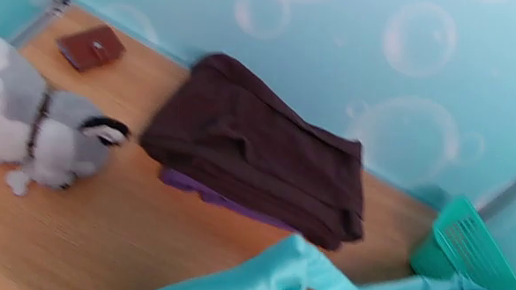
In the picture, is moving to the wallet at (93, 48) from the centre a move away from or towards the right edge?
=> away from
Suppose a camera move to centre the wallet at (93, 48) is too large. Which side of centre will the wallet at (93, 48) end up on, right or left?
=> right
